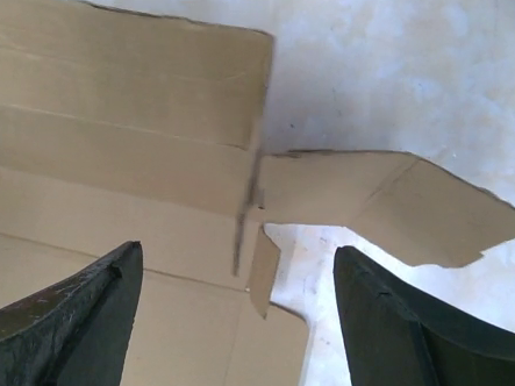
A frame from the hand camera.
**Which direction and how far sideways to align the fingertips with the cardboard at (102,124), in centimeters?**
5.5 centimeters left.

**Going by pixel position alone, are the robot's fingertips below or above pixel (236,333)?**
Above.

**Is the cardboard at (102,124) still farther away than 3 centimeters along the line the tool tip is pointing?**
Yes.

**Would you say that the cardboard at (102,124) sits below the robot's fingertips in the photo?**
No.

